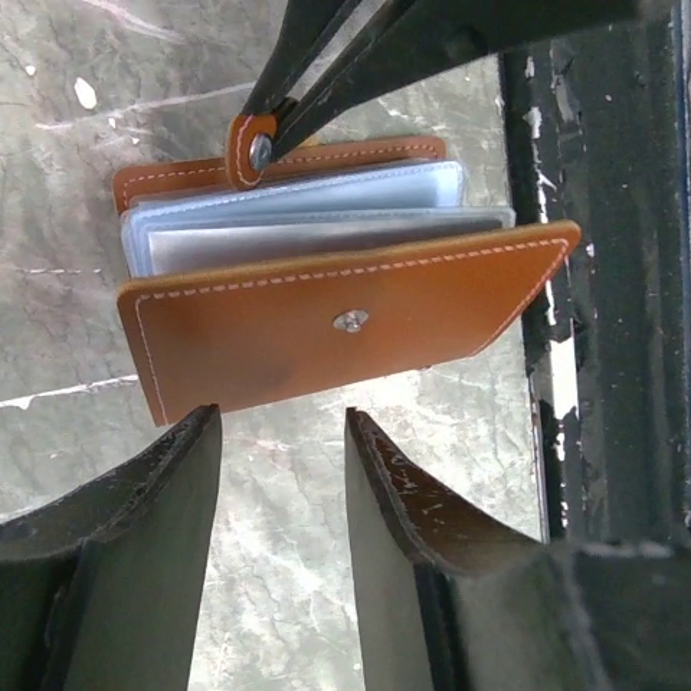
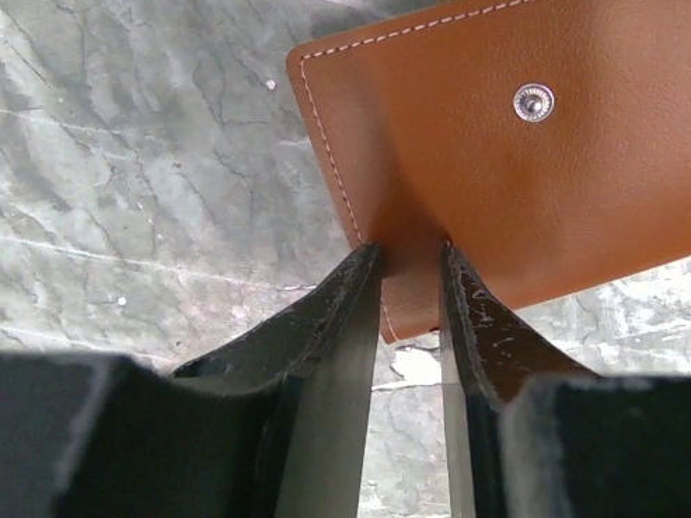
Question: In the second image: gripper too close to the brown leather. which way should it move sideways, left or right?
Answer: Left

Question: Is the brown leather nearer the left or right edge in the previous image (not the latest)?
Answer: Left

